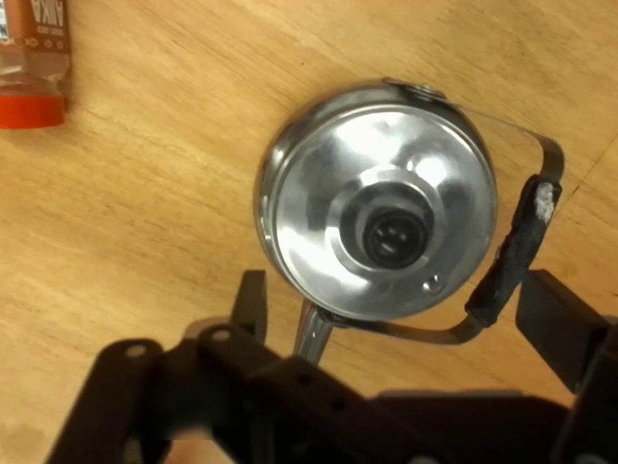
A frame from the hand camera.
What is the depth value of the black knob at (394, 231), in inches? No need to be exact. about 7 inches
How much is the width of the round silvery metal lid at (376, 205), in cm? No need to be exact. about 10 centimeters
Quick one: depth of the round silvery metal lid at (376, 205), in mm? about 172 millimeters
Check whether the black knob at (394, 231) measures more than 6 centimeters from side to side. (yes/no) no
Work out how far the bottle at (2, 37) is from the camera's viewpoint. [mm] about 201 millimeters
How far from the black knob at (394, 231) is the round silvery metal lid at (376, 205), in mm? about 11 millimeters
